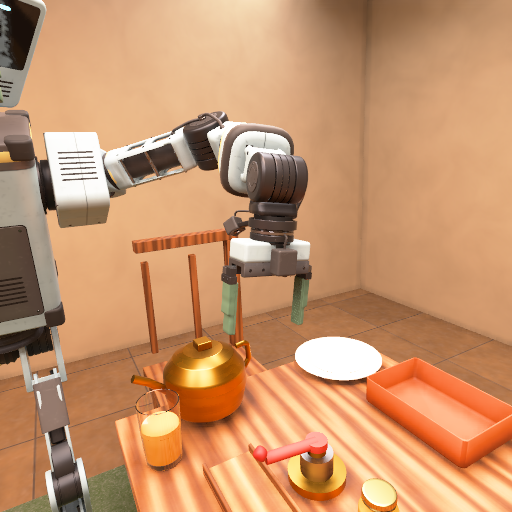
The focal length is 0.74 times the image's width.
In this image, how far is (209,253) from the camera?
281.5cm

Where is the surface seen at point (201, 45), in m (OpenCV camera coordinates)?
(-0.354, -1.368, 2.495)

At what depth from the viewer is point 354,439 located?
691 mm

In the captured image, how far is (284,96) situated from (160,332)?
6.408 feet

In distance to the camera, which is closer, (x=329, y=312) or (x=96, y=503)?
(x=96, y=503)

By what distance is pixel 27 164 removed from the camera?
740 mm

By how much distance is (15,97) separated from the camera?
796 mm

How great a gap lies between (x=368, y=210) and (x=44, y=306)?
9.594 ft

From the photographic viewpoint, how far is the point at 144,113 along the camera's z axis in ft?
7.917

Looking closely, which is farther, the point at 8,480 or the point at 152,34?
the point at 152,34

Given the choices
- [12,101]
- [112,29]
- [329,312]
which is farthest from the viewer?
[329,312]

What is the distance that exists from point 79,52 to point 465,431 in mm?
2512

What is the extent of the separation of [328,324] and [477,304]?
101.6 cm

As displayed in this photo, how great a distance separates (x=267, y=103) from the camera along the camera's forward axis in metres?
2.797

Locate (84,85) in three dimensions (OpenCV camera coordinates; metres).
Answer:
(-0.995, -0.989, 2.229)

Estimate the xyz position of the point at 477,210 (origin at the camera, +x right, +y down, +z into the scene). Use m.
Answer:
(1.446, -0.297, 2.508)

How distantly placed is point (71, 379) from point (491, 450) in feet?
7.463

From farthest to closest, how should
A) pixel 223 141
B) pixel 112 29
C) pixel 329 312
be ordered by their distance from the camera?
pixel 329 312 → pixel 112 29 → pixel 223 141

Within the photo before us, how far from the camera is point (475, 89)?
239.8 centimetres

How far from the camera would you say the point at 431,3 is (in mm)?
2564

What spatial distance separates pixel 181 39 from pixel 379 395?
245.3 cm

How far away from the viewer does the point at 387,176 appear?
3123 mm
